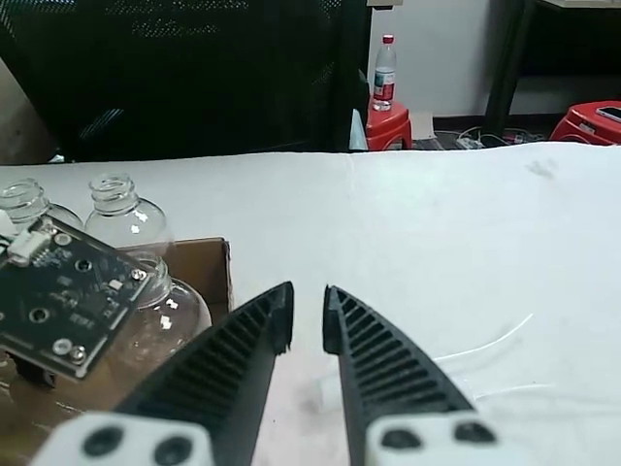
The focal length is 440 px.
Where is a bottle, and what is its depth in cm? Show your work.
Position in the image: (386, 55)
Endpoints: (382, 109), (388, 35)
Span in pixels = √((388 - 382)² + (109 - 35)²) = 74 px
Real span ≈ 21.0 cm
Depth = focal length · real span / span in pixels = 440 · 21.0 / 74 = 124.9 cm
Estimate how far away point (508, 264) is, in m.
0.325
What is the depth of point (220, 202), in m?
0.390
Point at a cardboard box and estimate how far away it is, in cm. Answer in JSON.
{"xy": [204, 264], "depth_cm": 26.6}
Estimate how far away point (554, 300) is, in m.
0.296
